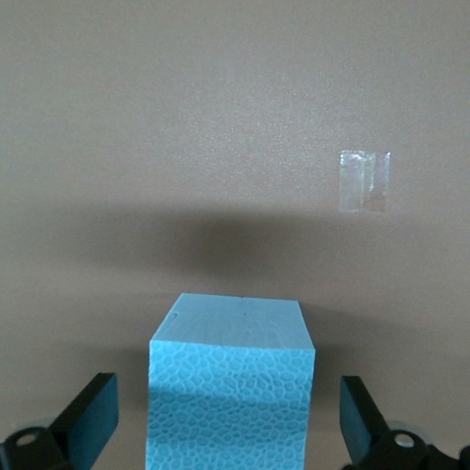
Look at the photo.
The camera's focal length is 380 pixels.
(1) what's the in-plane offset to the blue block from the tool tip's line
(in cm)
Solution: 0.2 right / 1.7 up
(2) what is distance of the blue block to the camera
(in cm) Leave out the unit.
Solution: 14.1
